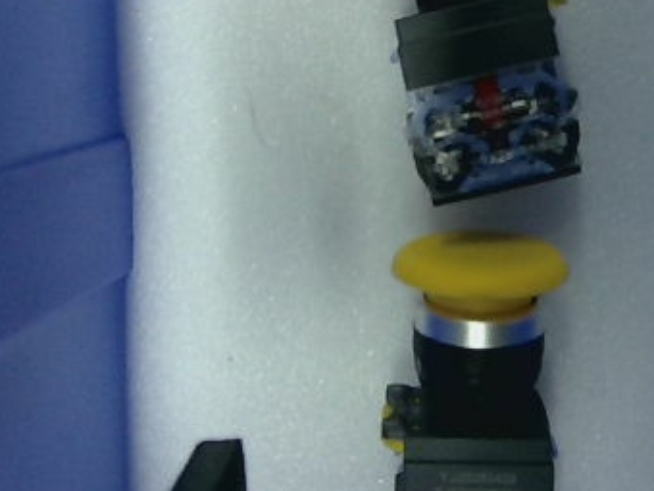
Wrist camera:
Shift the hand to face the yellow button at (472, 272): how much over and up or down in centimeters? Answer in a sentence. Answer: It needs 0.9 centimetres to the left and 2.6 centimetres up.
